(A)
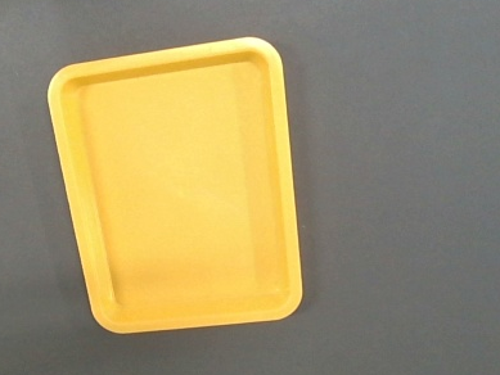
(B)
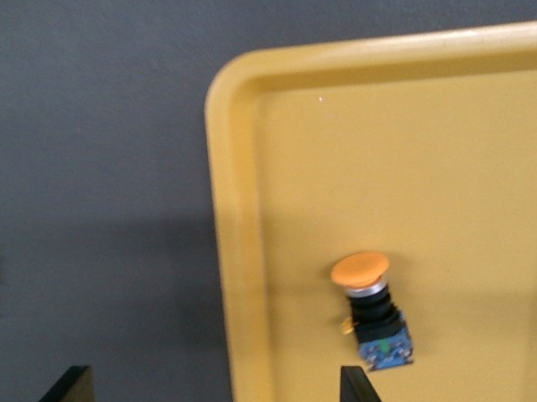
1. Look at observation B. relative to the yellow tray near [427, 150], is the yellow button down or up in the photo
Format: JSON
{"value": "down"}
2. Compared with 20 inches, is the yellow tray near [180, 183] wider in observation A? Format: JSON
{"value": false}
